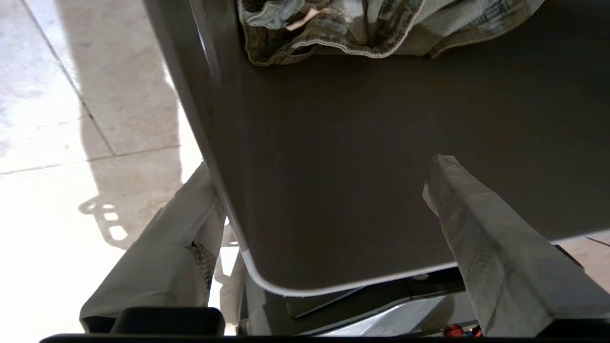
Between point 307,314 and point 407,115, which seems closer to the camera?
point 407,115

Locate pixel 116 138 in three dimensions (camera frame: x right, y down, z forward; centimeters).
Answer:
(-24.4, -4.8, 40.4)

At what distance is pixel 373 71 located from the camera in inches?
8.66

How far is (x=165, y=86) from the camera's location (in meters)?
0.376

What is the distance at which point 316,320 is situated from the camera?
346mm

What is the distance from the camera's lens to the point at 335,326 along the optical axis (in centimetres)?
32.8

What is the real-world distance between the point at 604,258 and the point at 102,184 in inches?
56.57

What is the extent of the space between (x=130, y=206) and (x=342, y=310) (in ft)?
1.173

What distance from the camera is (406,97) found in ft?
0.657

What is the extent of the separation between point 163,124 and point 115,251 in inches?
10.96

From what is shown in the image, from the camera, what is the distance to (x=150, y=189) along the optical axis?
46.7 centimetres

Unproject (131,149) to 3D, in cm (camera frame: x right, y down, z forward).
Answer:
(-23.2, -3.5, 41.8)

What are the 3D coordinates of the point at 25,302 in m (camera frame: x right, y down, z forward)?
(-0.513, 0.236, 0.572)

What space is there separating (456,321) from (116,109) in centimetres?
49.3

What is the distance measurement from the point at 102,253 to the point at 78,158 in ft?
0.670

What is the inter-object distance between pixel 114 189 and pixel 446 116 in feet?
1.495

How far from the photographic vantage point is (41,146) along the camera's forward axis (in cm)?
39.0

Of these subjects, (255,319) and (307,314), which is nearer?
(307,314)

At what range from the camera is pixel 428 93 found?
206mm

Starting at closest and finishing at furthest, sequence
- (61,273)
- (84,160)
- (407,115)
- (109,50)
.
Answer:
(407,115)
(109,50)
(84,160)
(61,273)

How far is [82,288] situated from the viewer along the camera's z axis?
1.903 ft

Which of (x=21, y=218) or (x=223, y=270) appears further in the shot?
(x=223, y=270)

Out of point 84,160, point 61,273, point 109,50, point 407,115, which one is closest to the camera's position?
point 407,115
